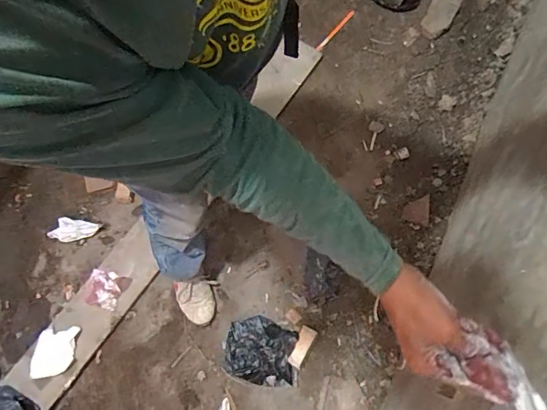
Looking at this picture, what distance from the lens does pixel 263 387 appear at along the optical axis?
120.1cm

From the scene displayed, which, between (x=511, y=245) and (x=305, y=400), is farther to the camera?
(x=305, y=400)

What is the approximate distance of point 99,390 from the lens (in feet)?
3.992

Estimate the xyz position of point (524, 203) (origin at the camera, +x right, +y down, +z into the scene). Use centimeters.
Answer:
(41.6, -0.2, 72.6)

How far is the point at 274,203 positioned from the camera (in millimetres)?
445

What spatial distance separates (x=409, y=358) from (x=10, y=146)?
0.383 m

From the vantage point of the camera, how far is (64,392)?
1178mm

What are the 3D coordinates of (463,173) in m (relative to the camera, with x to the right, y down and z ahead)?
(0.580, -0.095, 1.332)

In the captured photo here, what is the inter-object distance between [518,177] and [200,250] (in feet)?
2.385

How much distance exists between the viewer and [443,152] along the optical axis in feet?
4.535

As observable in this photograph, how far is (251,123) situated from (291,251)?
2.921 feet

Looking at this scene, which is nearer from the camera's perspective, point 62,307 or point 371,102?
point 62,307

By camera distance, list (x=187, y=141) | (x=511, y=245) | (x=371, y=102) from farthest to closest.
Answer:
(x=371, y=102)
(x=511, y=245)
(x=187, y=141)

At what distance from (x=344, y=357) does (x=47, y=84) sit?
3.678 ft

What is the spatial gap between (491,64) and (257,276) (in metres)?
1.034

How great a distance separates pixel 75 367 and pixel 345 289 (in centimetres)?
77.3

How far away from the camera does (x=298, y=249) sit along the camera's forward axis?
4.284ft

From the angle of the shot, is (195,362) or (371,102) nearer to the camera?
(195,362)

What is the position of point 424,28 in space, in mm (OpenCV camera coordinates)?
(527, -617, 1525)

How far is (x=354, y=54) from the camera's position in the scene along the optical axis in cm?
153.5

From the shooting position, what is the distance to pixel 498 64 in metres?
1.436

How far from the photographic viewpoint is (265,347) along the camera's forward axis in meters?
1.219

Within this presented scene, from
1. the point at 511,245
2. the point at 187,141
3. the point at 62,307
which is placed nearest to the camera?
the point at 187,141
